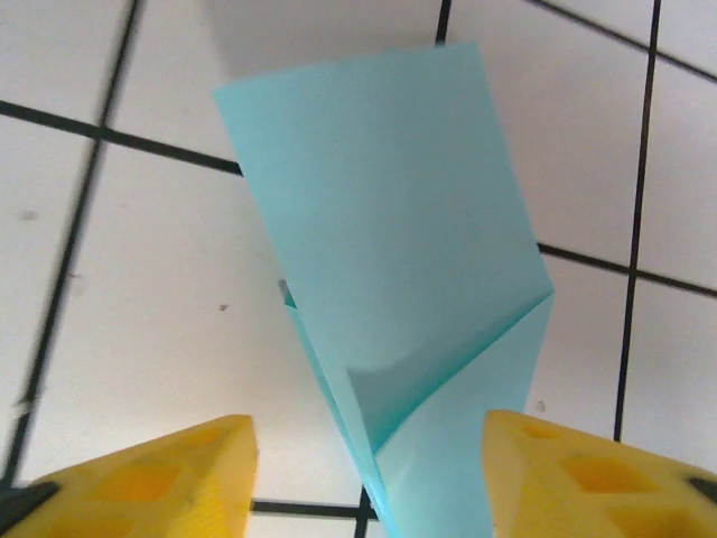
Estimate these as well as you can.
Query: What direction, left or right, puts the gripper in line with the paper at <466, 297>?
Result: right
Query: Would moving the gripper 3 cm in its pointing direction leave it still before the paper at <466, 297>?
Result: Yes.
